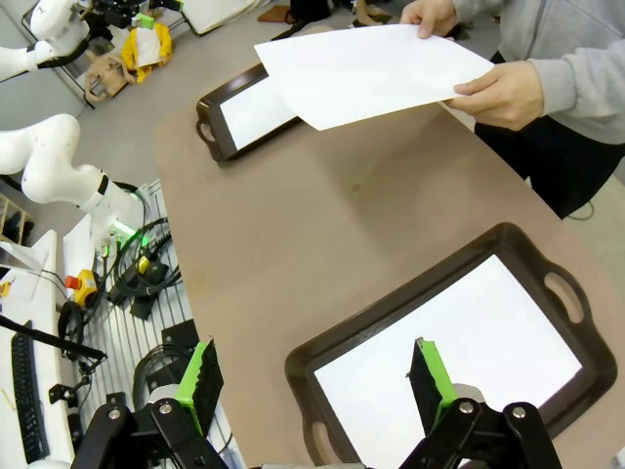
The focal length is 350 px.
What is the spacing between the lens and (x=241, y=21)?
3152 millimetres

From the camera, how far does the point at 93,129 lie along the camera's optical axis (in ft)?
10.326

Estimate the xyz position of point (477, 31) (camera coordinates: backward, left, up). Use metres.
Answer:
(-2.007, -1.150, 1.522)

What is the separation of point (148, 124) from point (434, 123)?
110.07 inches

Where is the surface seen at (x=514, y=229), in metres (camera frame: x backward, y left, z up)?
(-0.451, -0.284, 0.023)

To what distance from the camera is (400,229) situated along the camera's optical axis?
1.770 ft

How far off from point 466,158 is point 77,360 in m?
1.049

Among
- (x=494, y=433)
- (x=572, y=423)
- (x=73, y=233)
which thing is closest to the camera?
(x=494, y=433)

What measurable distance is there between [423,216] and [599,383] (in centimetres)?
37.0

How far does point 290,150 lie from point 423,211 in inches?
11.78

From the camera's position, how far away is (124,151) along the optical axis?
264.3cm

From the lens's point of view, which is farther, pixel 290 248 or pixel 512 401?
pixel 290 248

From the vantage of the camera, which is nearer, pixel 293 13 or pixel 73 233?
pixel 73 233

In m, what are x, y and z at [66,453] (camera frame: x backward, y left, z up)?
(-0.605, 0.620, -0.519)

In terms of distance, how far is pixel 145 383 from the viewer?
0.691 meters

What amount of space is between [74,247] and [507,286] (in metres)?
1.244

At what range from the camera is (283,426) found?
0.454 m

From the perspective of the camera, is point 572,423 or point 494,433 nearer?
point 494,433

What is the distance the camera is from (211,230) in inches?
25.98

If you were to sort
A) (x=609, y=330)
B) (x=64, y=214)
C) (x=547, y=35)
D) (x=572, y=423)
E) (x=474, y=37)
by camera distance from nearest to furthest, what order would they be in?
(x=572, y=423), (x=609, y=330), (x=547, y=35), (x=474, y=37), (x=64, y=214)

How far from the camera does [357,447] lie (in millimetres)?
408

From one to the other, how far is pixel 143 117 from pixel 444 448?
3.402m

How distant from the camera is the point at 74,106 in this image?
3.500m
